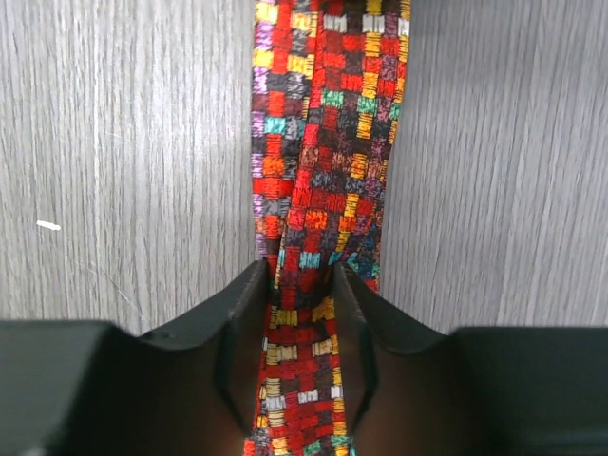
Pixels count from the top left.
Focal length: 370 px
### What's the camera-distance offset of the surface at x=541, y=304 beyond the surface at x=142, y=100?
27mm behind.

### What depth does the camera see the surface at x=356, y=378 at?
About 81mm.

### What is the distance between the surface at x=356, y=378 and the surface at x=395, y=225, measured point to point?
I get 86mm.

